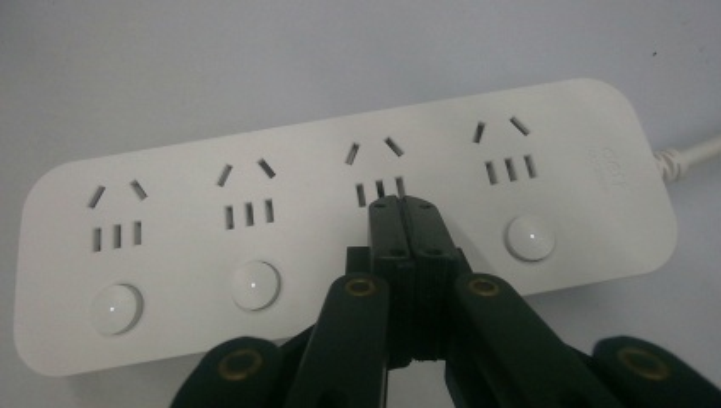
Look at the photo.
If you measured straight from point (x=614, y=218) to point (x=422, y=359) with a ruler, what would you get (centimetres)?
roughly 7.8 centimeters
How far away does point (x=480, y=130) sit from the point where this was shot (centimetres)?
roughly 12.1 centimeters
Give a pixel on the power strip, and its distance along the optical axis in centimetres. Don't guess: give "N/A" if it isn't shown.
(x=255, y=196), 11.6 centimeters
